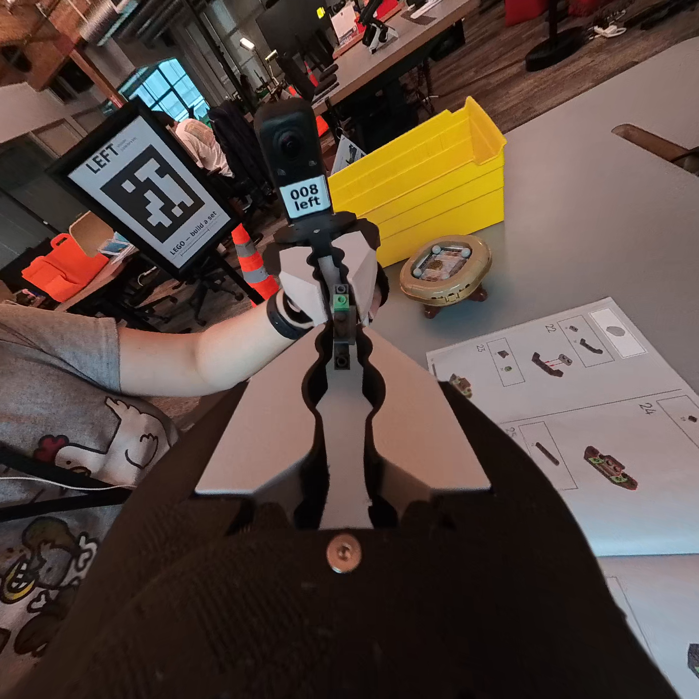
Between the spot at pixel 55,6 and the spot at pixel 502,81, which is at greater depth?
The spot at pixel 55,6.

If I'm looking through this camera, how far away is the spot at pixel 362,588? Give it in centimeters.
5 centimetres.

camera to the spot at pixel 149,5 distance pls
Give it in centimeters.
470 centimetres.

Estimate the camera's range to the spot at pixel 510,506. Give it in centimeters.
6 centimetres.

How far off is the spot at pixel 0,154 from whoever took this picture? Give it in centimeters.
423 centimetres.

